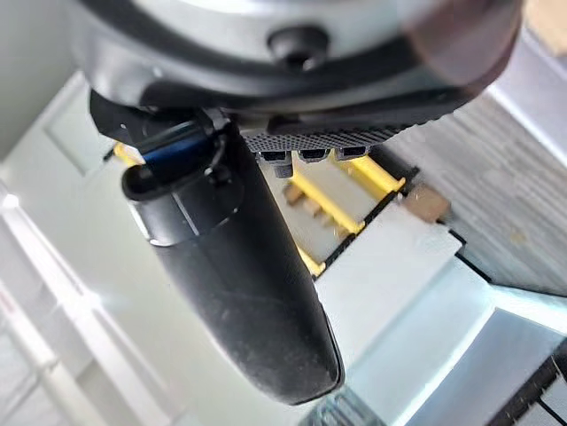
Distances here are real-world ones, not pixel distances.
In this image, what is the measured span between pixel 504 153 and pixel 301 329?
133.2 centimetres

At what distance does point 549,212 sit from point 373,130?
1.50m

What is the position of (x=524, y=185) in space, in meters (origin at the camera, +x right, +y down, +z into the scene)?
(0.993, -0.157, 1.090)

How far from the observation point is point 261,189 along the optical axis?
0.07 meters

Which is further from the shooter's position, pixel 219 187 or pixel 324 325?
pixel 324 325

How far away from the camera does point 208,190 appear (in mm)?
55

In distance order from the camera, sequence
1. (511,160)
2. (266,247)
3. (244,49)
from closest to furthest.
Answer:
(244,49), (266,247), (511,160)

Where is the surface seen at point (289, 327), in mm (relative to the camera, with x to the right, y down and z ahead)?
(1, 28, 72)

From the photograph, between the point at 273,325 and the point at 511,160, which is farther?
the point at 511,160

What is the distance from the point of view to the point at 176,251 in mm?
60

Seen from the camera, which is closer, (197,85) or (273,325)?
(197,85)

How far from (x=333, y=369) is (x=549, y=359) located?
990mm

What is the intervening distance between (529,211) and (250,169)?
1573mm

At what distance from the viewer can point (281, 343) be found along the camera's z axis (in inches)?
2.88

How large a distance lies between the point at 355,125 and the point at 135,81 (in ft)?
0.15

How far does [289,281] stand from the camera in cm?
7.0

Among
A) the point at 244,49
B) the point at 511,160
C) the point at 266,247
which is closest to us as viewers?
the point at 244,49

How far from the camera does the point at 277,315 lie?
7.0 centimetres

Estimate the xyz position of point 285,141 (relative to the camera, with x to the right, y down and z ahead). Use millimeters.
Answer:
(1, -26, 83)

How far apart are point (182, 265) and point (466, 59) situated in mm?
69

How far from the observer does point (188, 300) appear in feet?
0.22

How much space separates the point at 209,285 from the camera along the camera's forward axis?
0.06 m

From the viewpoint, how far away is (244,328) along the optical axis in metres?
0.07
